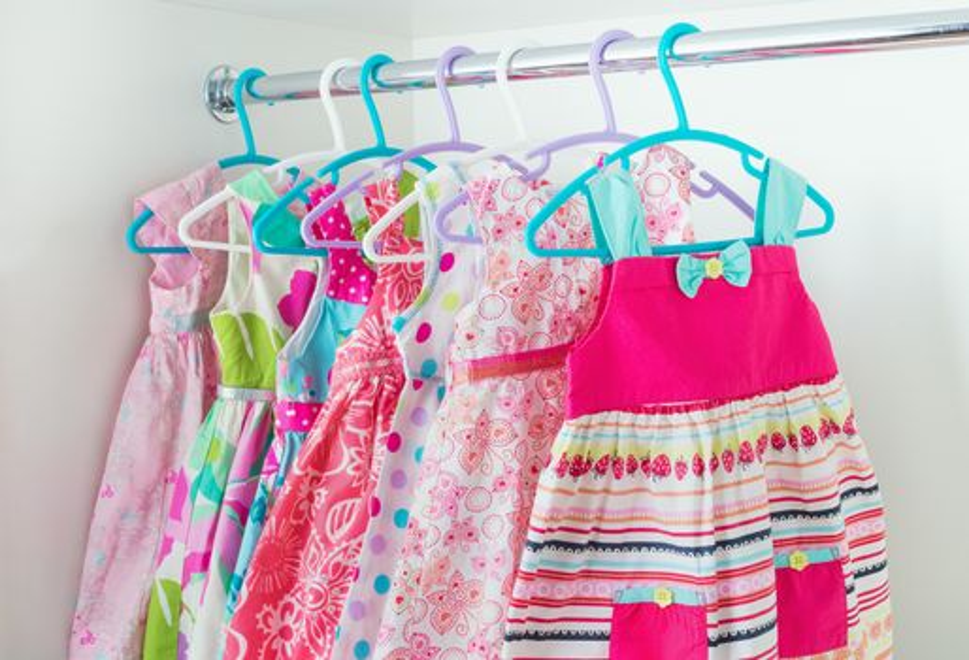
distance camera the white plastic hanger at column 453, row 165
A: 1.22m B: 1.83m
B
distance camera the mint green bow at column 715, row 268
A: 1.22m B: 1.71m C: 2.41m D: 0.86m
B
distance camera the teal plastic hanger at column 656, row 140
A: 2.61m B: 1.72m C: 3.98m
B
distance camera the hanger hook at column 666, row 68
A: 1.75m B: 0.81m
A
distance camera the purple plastic hanger at column 585, row 140
A: 1.84m B: 3.71m
A
distance camera the surface at column 438, row 332
A: 3.24m B: 1.82m C: 5.75m D: 1.03m
B
I need to know: is the surface at column 836, row 402 over 1m from the camera?
A: Yes B: No
A
